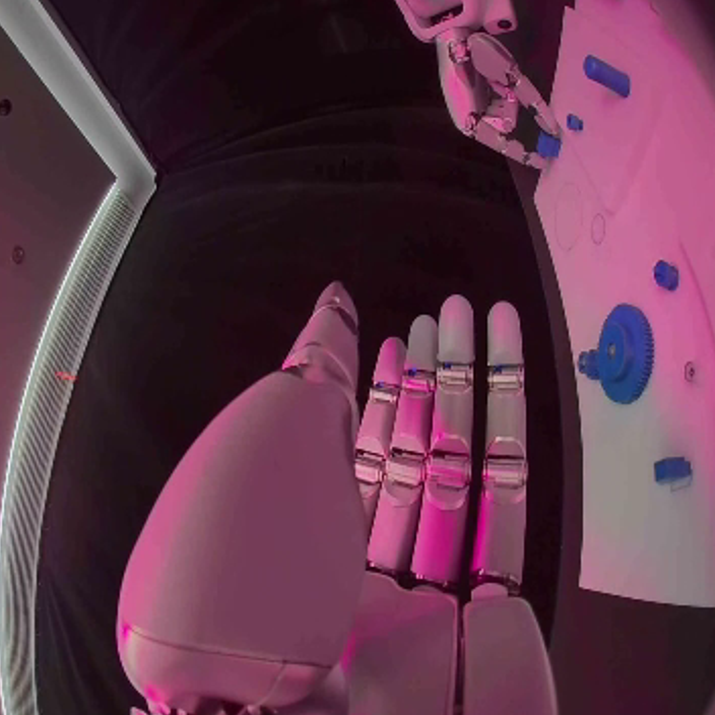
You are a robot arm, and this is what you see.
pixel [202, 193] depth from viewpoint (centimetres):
109.1
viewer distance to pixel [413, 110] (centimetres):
104.2
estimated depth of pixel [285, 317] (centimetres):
71.7
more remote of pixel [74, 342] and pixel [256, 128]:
pixel [256, 128]
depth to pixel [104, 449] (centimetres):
65.9
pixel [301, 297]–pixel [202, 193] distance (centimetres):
82.3
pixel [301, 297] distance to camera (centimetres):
73.3
